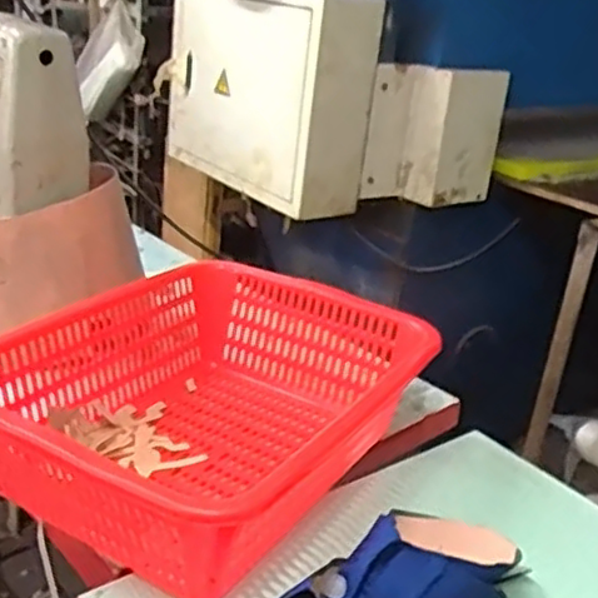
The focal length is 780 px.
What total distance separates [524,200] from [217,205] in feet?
2.222

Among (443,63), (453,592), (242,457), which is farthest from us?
(443,63)

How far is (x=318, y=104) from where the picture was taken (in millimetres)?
1306

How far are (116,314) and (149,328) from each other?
0.059 metres

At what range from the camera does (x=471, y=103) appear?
1384mm

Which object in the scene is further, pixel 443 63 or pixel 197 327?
pixel 443 63

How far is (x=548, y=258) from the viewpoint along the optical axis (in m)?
1.669

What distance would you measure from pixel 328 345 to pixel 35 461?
0.365 metres

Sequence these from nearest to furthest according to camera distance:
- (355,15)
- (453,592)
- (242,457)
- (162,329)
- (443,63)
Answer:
(453,592), (242,457), (162,329), (355,15), (443,63)

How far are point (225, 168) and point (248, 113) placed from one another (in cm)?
13.0

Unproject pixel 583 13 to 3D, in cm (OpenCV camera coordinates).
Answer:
(63.1, -63.3, 173.3)

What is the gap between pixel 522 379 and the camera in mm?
1783

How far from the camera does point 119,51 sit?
8.154 feet

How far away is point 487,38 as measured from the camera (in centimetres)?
149.8

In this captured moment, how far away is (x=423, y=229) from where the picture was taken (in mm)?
1501

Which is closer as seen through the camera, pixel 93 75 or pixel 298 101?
pixel 298 101

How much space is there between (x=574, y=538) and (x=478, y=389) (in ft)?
3.415

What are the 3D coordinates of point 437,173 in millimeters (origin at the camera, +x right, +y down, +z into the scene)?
(250, -227, 1414)

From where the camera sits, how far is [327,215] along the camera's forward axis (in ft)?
4.689

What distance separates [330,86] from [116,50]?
4.657 ft

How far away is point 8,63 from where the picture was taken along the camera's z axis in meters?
0.819

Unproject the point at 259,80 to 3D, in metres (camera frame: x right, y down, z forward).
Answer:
(-0.070, -0.389, 1.386)
